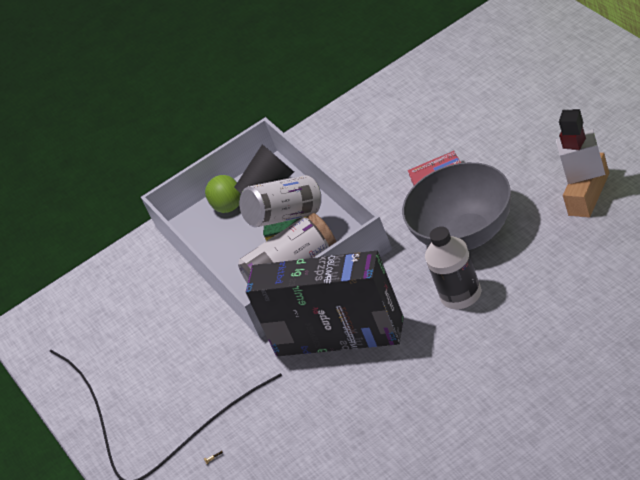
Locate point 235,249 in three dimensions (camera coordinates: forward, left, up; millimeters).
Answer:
(2912, 142, -16)

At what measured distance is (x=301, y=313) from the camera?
2622mm

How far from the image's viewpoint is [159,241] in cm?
299.3

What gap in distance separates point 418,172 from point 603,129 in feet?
1.022

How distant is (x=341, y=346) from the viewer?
8.736ft

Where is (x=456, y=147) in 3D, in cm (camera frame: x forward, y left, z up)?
(293.2, -23.1, 15.6)

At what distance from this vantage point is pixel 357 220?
286.2 cm

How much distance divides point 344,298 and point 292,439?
22.3 centimetres

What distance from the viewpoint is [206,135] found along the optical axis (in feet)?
14.439

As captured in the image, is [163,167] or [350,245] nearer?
[350,245]

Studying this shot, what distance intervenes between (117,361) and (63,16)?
240.7cm

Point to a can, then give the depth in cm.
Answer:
[280, 201], 275.9 cm

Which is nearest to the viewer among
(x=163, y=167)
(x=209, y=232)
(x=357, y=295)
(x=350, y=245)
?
(x=357, y=295)

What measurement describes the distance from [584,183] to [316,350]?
492mm

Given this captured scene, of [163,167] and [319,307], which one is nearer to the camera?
[319,307]

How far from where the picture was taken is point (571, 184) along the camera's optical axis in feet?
8.895

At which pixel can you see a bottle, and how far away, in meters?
[452, 270], 2.601 meters

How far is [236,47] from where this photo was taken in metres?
4.642

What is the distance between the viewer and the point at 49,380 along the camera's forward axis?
2.823m
